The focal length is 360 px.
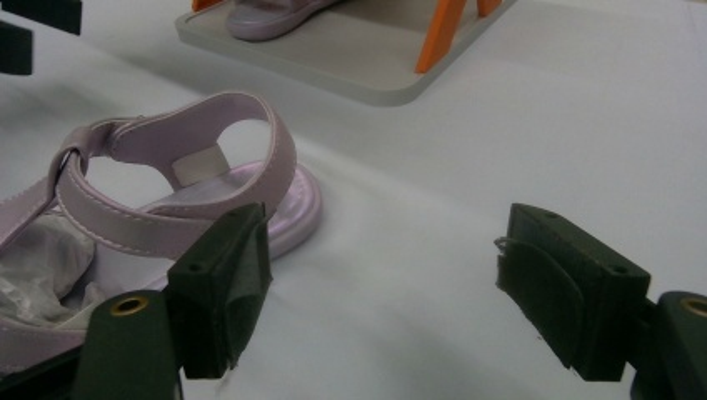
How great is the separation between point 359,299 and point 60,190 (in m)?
0.108

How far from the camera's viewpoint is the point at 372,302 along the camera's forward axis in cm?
14.6

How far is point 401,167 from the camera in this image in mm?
197

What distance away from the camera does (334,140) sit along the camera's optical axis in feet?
0.707

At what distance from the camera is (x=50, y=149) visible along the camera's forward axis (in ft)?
0.736

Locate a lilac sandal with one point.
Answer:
[167,182]

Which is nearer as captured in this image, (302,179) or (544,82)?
(302,179)

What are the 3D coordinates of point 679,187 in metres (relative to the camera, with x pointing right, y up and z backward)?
(0.162, 0.006, -0.179)

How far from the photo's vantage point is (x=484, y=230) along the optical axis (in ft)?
0.546

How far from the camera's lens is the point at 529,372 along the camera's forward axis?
125 mm

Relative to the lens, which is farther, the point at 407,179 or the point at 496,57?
the point at 496,57

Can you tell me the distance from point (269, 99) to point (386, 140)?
92 millimetres

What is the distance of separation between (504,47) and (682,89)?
11.7 cm

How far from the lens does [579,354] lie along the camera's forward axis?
0.071 metres

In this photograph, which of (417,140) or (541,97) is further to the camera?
(541,97)

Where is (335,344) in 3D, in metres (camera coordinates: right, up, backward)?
(-0.006, -0.054, -0.135)

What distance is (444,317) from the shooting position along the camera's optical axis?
0.460ft

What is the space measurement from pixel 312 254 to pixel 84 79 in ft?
0.844
